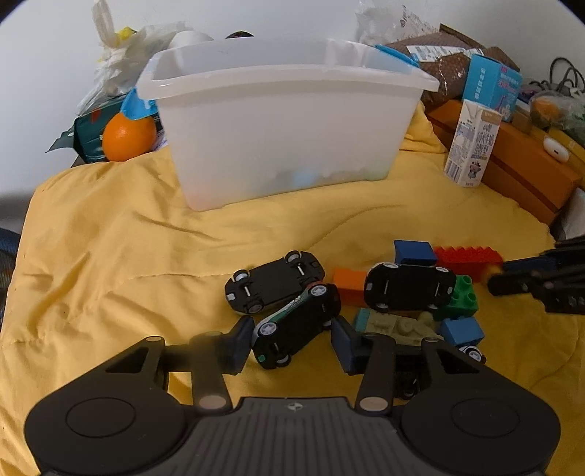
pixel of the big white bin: (285, 125)
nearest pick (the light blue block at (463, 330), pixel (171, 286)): the light blue block at (463, 330)
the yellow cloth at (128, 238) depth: 21.1 cm
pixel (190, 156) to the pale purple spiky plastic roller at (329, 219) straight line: not in this picture
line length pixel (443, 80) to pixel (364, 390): 46.0 cm
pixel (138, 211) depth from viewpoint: 23.9 cm
